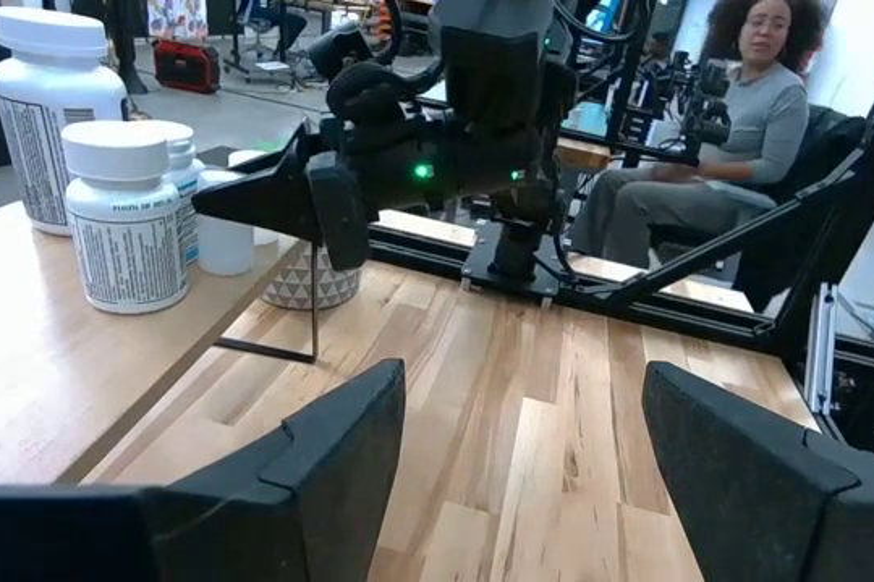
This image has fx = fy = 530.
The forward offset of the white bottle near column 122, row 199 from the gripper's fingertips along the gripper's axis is 16.2 centimetres.
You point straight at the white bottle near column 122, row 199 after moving 19.2 centimetres left and 1.2 centimetres up.
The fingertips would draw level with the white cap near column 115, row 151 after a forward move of 16.1 centimetres.
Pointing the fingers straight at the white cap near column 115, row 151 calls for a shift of 18.9 centimetres left and 3.6 centimetres up.
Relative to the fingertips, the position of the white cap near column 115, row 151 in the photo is higher.
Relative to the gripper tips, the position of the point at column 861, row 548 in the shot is lower.
